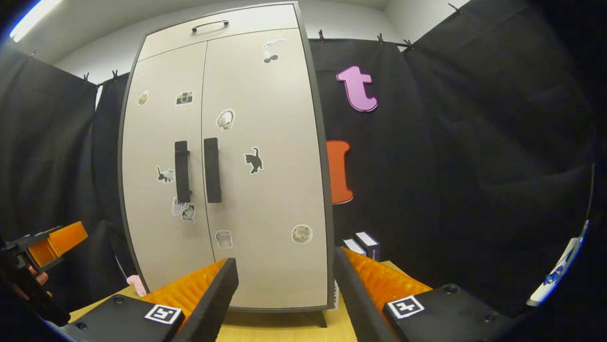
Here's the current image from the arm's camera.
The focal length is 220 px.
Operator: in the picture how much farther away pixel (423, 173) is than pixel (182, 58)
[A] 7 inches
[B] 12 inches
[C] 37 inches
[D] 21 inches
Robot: [D] 21 inches
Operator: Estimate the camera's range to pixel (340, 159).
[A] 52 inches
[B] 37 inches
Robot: [B] 37 inches
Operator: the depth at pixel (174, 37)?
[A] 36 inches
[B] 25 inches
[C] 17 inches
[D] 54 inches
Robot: [C] 17 inches
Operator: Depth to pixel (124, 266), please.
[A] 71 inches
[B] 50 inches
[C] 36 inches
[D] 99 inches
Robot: [C] 36 inches
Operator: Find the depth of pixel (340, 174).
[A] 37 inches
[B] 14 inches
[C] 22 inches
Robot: [A] 37 inches
